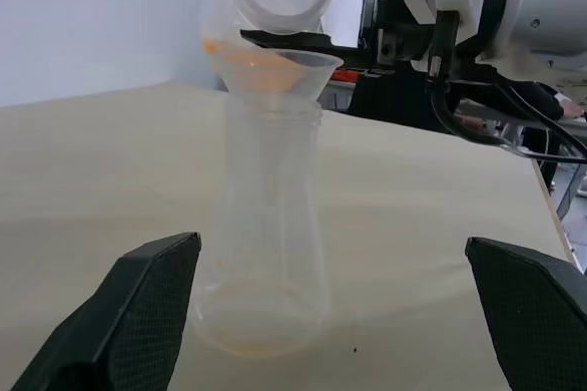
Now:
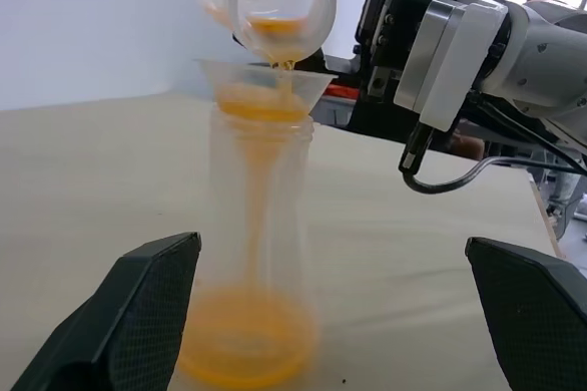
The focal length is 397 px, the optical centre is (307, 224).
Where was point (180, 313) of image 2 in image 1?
on the gripper
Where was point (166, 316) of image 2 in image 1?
on the gripper
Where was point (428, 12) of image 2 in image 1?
out of view
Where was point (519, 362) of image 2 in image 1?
on the gripper
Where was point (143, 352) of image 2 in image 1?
on the gripper
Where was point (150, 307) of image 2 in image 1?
on the gripper
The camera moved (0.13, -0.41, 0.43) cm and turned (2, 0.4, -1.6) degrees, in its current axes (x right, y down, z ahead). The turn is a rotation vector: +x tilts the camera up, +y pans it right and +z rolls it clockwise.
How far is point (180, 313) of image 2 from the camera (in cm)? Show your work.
Match in image 1: it moves with the camera, so can't triangulate
Estimated depth ~ 8.6 cm
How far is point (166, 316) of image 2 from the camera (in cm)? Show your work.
Match in image 1: it moves with the camera, so can't triangulate
Estimated depth ~ 7.8 cm
